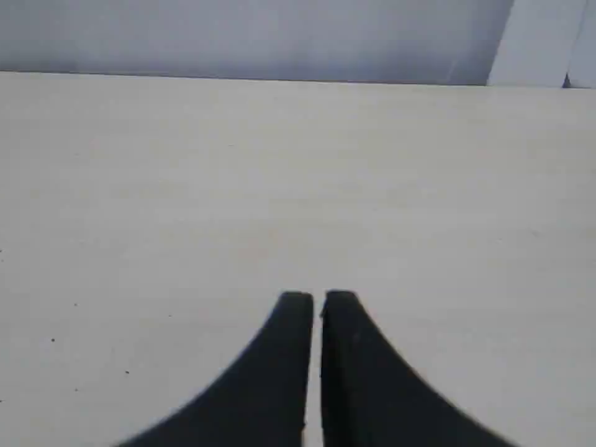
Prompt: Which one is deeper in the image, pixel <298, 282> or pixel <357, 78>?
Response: pixel <357, 78>

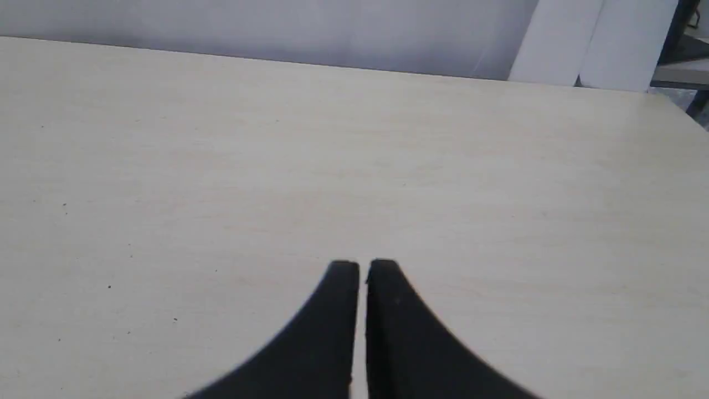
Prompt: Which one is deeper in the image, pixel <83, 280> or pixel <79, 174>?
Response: pixel <79, 174>

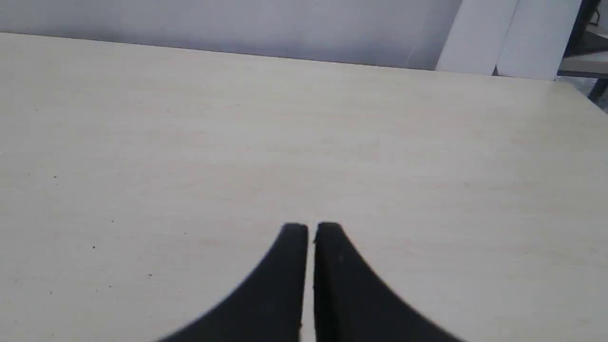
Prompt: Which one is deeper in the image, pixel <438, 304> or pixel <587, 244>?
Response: pixel <587, 244>

